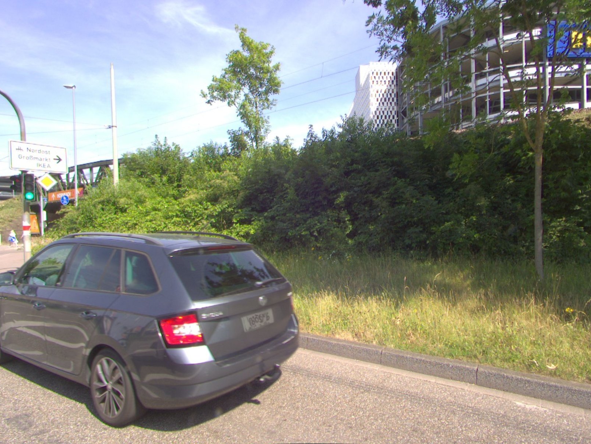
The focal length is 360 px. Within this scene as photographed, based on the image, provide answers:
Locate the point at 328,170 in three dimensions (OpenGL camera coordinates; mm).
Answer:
(1156, 1716, -12667)

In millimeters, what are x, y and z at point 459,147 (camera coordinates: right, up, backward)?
(5517, 2410, -12002)

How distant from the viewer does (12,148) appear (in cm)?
1140

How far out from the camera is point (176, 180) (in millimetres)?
23254

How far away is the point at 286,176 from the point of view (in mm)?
12960

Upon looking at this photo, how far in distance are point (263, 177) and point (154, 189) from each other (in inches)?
317

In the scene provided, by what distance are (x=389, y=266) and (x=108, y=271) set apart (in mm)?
6538

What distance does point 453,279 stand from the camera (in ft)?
24.7

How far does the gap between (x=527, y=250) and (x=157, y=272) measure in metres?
9.26

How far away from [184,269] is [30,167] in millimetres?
11711

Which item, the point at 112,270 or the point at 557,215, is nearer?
the point at 112,270

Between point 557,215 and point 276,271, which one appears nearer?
point 276,271

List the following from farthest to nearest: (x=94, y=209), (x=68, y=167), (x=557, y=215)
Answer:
(x=94, y=209), (x=68, y=167), (x=557, y=215)

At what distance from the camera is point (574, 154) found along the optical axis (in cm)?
1064

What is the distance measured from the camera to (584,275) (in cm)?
723

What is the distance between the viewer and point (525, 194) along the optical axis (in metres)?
10.3

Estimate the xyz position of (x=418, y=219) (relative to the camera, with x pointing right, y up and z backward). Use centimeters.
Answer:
(343, 6, -993)

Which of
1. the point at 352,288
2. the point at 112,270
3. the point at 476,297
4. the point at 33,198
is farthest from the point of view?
the point at 33,198

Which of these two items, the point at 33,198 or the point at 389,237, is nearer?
the point at 389,237

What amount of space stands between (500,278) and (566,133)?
25.3 feet

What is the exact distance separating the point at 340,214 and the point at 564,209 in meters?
6.36

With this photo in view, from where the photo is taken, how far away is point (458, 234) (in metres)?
9.37

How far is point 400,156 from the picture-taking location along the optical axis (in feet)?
44.5
